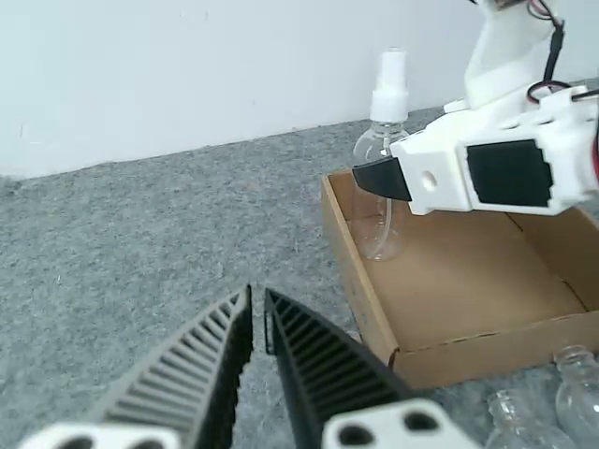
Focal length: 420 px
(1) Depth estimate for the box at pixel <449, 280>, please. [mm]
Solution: 369
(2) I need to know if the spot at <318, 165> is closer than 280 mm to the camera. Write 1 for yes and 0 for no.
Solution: 0
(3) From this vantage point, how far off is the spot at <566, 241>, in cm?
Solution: 34.2
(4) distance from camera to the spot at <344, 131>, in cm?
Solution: 56.6
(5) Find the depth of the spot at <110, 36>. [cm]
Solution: 49.1
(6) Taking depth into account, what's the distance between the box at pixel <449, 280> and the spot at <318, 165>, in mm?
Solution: 220
